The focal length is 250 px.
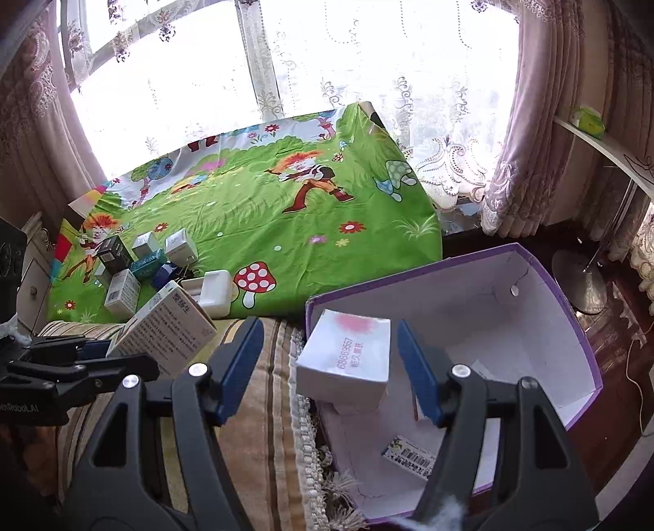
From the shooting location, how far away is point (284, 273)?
312 millimetres

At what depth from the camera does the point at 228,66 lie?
23.31 inches

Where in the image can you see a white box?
(346, 364)

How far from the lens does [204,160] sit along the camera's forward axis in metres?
0.66

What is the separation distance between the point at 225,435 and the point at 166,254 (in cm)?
29.3

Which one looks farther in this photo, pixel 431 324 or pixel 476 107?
pixel 476 107

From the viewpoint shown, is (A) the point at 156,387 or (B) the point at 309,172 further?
(B) the point at 309,172

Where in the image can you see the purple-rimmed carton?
(572, 327)

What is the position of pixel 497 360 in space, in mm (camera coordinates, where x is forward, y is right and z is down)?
(281, 240, 153)

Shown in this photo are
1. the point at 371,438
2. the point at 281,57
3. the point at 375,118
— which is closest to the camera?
the point at 371,438

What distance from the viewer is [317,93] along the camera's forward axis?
2.205ft

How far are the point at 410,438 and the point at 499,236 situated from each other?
1123mm

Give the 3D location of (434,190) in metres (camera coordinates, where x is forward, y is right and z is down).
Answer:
(1.002, 0.449, -0.273)

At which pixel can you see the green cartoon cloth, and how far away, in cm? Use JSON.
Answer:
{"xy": [286, 229], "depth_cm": 37.5}

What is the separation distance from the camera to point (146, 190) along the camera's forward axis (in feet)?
2.03

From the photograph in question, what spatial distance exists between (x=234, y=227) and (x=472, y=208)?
1.16 metres

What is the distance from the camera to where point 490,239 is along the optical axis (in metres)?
1.04

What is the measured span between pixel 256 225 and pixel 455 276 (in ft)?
1.01

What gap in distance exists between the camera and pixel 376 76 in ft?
2.08

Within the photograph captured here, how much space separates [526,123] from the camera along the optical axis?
59.4 cm
